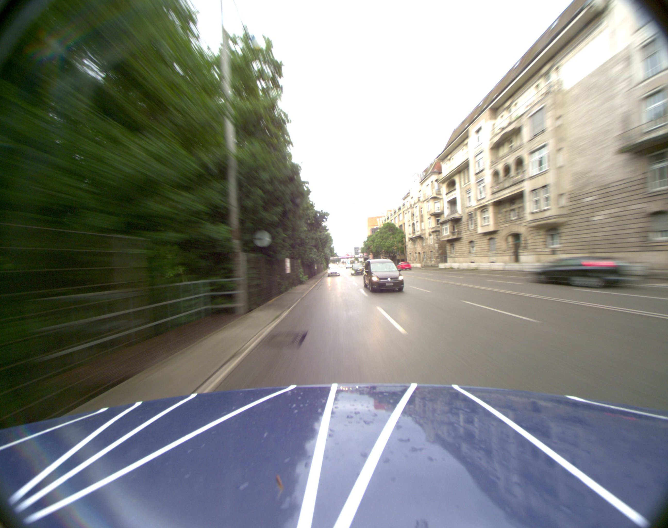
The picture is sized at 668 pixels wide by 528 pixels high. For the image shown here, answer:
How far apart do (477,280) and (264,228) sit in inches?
633

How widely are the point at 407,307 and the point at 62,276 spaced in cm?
844

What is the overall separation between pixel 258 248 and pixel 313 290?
7.59 metres

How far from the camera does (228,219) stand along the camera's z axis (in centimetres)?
814

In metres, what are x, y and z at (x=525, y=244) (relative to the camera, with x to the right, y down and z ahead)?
(19.66, -2.34, 24.26)

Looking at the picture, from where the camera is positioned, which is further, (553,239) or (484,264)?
(484,264)

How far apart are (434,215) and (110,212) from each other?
4847 cm

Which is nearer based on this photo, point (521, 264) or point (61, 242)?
point (61, 242)

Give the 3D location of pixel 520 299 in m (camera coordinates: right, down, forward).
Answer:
(7.13, 1.28, 9.02)

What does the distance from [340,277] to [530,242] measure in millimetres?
19814

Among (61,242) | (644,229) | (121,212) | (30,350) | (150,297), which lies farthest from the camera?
(644,229)

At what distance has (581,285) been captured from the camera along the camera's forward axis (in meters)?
10.6

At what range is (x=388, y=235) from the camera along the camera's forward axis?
74.3m

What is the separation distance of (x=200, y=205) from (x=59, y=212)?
241 centimetres

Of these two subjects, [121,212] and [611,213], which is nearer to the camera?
[121,212]

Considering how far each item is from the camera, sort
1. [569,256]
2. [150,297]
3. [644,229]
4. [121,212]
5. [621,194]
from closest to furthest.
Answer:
[121,212]
[150,297]
[644,229]
[621,194]
[569,256]

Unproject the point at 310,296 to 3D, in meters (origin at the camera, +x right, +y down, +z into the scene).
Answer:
(-1.33, 1.61, 12.69)

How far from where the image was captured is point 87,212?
3.46m

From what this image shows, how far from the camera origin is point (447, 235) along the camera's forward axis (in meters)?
38.3

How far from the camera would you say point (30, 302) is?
3.59 m

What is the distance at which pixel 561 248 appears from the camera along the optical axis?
2014cm

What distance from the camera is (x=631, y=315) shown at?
19.8ft

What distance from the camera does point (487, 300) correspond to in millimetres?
9166
